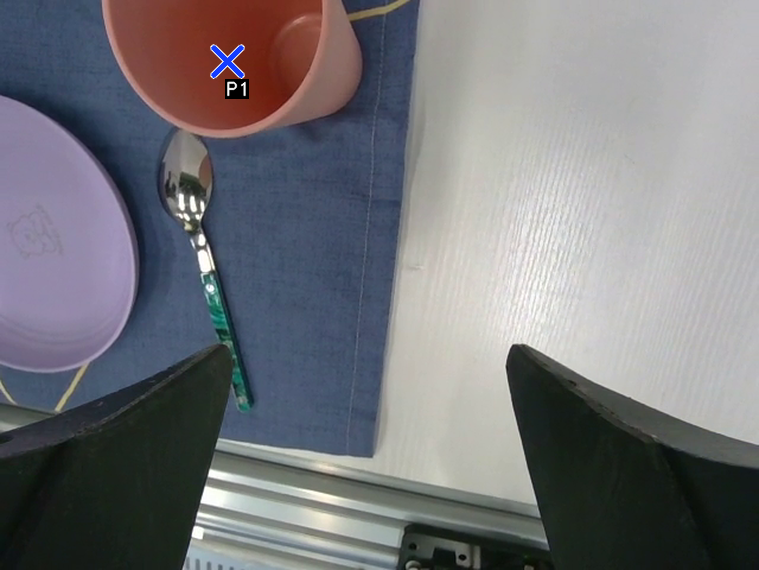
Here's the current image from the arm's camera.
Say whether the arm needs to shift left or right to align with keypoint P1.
Left.
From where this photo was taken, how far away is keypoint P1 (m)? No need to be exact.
Somewhere near 0.24 metres.
